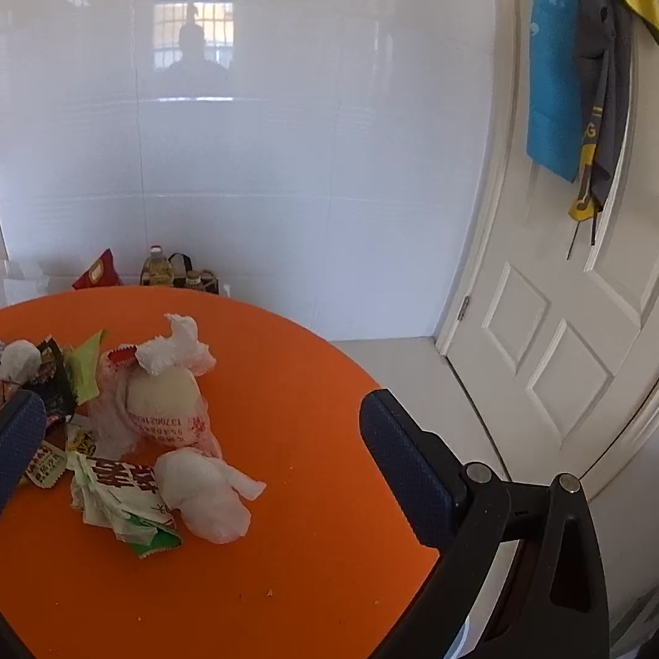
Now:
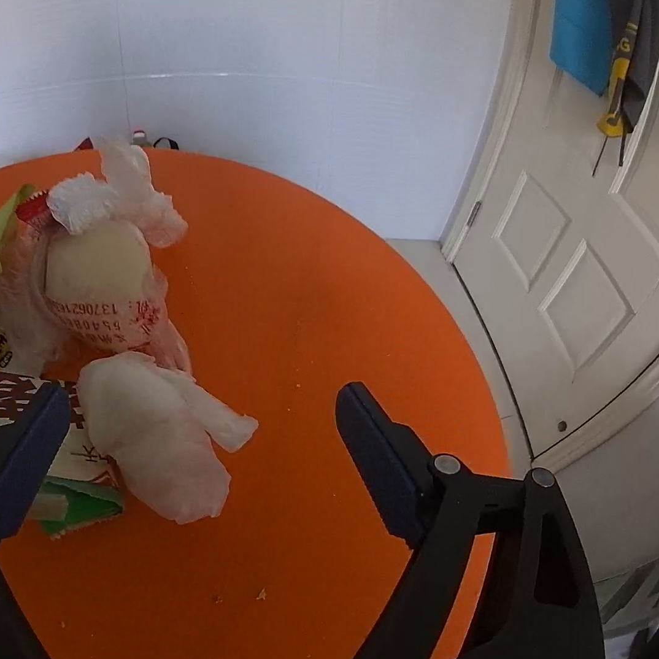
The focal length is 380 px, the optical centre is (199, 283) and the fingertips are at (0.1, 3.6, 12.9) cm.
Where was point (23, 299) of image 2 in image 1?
[109, 411]
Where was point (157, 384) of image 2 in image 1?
[205, 465]
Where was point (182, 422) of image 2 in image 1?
[221, 485]
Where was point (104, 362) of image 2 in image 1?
[172, 454]
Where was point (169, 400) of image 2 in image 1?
[213, 473]
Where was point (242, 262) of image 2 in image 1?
[254, 386]
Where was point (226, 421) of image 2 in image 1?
[247, 484]
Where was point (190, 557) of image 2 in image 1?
[225, 567]
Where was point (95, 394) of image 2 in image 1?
[167, 473]
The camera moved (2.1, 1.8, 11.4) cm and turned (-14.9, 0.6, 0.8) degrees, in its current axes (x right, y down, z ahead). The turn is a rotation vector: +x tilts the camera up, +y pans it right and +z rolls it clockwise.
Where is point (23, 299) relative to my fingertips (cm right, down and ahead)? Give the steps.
Same point in image 1: (109, 411)
Lens distortion: too large to triangulate
Depth ≈ 18.5 cm
Right of the camera ≈ -9.3 cm
Down from the camera ≈ 0.9 cm
From the fingertips = (right, down, depth) - fingertips = (-9.3, 0.9, 18.5) - (0.1, 3.6, 12.9) = (-9.4, -2.7, 5.6) cm
Between the fingers? no
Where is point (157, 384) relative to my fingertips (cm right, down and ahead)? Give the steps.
Same point in image 1: (205, 465)
Lens distortion: too large to triangulate
Depth ≈ 14.5 cm
Right of the camera ≈ -1.7 cm
Down from the camera ≈ 4.0 cm
From the fingertips = (right, down, depth) - fingertips = (-1.7, 4.0, 14.5) - (0.1, 3.6, 12.9) = (-1.8, 0.4, 1.6) cm
Between the fingers? maybe
